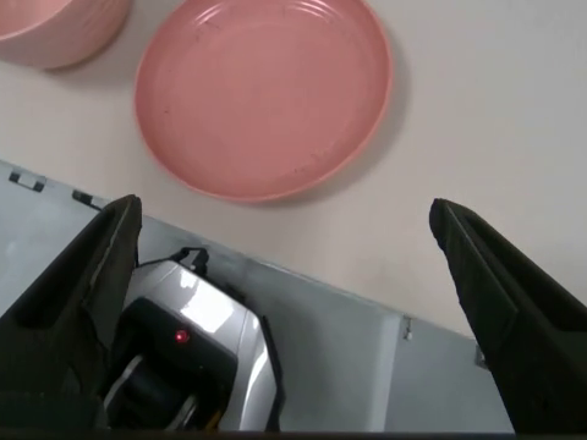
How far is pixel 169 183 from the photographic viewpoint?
0.967 feet

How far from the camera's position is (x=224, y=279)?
1.046 m

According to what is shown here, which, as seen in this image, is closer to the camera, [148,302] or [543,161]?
[543,161]

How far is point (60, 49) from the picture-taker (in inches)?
10.67

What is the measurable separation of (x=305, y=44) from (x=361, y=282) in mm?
184

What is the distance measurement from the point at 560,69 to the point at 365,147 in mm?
150

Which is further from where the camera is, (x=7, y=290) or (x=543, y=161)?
(x=7, y=290)

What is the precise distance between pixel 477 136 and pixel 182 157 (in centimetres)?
21.0

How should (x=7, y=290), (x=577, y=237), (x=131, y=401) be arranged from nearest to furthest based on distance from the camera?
1. (x=577, y=237)
2. (x=131, y=401)
3. (x=7, y=290)

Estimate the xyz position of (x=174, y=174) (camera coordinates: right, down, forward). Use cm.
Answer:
(-8.5, -3.3, 27.8)

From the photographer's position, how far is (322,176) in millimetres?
274

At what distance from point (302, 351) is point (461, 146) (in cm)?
79.2

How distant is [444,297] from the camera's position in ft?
0.861

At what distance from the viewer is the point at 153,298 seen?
0.864 metres

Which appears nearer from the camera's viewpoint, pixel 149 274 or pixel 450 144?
pixel 450 144

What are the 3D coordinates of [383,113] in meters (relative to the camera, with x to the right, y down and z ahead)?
(0.058, -0.071, 0.270)

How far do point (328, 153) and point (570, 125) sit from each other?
0.540 ft

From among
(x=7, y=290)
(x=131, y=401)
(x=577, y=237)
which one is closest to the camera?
(x=577, y=237)

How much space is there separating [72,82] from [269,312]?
2.558 feet

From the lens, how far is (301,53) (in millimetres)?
308

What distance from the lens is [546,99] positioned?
294 mm

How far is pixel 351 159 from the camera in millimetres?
271

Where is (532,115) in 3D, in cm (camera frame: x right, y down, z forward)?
(16.5, -7.3, 29.2)
